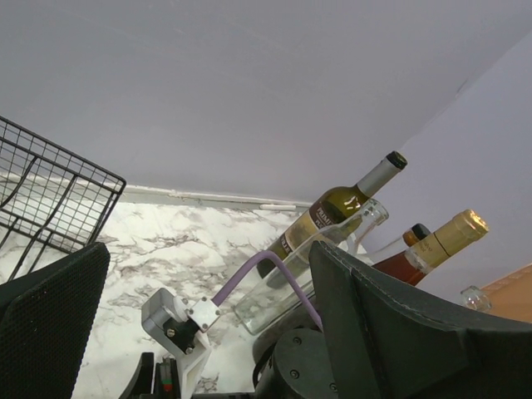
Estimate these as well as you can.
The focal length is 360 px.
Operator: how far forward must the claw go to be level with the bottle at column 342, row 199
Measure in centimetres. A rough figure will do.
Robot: 26 cm from the fingertips.
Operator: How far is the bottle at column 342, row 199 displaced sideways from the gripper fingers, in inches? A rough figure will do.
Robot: 7 in to the right to line up with the bottle at column 342, row 199.
